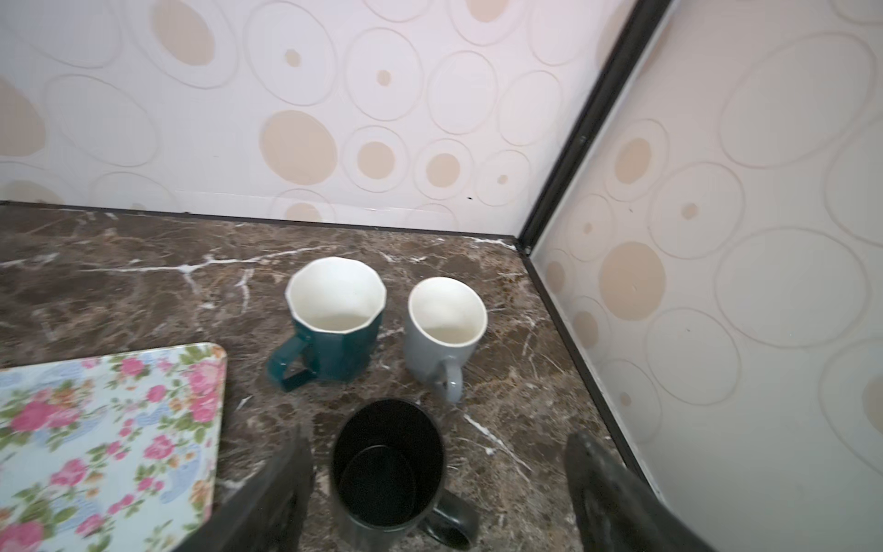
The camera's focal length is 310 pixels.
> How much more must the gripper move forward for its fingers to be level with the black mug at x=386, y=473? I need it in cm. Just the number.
11.4
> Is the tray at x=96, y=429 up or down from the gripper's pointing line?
down
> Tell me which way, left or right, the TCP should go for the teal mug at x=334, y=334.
left
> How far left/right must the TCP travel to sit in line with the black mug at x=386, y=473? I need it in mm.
50 left
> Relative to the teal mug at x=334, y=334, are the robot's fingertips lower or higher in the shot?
lower
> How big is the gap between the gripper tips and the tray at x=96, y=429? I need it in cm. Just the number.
33.8
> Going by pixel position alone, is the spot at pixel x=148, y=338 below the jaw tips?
no
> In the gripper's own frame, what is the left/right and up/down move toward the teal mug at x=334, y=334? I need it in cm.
8.6 left, then 6.3 down
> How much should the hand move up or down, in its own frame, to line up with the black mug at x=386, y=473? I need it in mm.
190 down
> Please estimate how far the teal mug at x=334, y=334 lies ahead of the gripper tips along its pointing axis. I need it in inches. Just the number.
5.4
